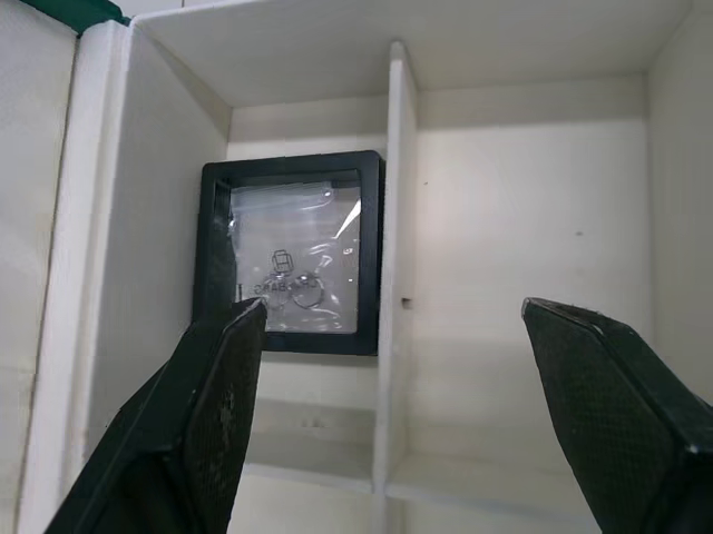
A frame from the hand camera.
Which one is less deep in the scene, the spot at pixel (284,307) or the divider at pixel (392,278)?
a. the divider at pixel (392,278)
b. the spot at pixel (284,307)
a.
